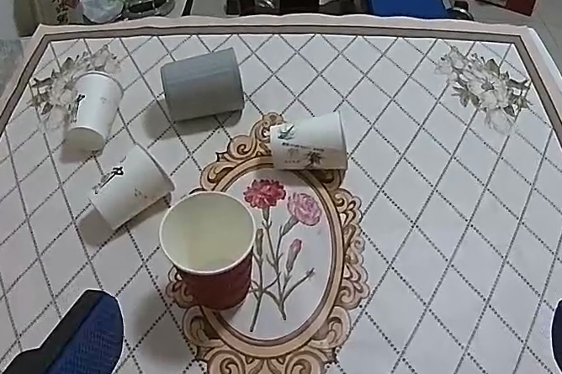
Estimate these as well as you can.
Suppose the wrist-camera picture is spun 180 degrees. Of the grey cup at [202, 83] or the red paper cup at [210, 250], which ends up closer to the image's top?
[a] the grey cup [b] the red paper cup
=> [b]
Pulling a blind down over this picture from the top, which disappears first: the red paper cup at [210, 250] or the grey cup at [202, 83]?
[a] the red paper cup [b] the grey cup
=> [b]
